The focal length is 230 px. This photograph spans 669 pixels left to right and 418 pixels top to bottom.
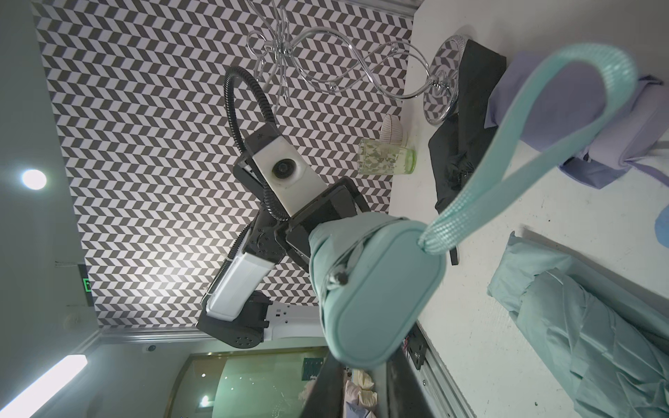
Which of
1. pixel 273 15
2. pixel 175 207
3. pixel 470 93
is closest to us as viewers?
pixel 470 93

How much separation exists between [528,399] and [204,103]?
84.1 cm

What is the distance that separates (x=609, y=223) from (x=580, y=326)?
87 millimetres

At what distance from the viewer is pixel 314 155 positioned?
724 mm

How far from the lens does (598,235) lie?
0.670ft

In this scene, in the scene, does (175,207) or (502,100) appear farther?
(175,207)

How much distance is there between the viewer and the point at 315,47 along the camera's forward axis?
64.7cm

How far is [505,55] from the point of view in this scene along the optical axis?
0.317 meters

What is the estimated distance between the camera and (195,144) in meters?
0.653

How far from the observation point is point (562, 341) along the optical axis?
0.185 m

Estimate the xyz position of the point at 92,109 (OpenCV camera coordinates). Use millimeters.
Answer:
(-645, -252, 589)

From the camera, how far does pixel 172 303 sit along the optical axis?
2.588ft

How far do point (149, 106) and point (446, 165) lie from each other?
29.21 inches

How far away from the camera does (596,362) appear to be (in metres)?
0.166

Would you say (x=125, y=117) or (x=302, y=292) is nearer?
(x=125, y=117)

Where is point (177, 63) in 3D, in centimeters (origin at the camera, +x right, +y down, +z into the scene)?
(-43.5, -36.6, 59.4)

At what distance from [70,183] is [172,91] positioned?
0.364 metres

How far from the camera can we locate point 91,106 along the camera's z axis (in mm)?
586

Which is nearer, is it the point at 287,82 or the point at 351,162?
the point at 287,82

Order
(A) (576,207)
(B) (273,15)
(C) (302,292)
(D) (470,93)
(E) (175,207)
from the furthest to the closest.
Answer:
(C) (302,292)
(E) (175,207)
(B) (273,15)
(D) (470,93)
(A) (576,207)

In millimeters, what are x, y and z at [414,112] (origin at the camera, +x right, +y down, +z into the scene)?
(168, -246, 589)

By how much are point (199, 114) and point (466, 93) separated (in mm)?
655

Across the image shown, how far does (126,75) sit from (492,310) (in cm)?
91.1
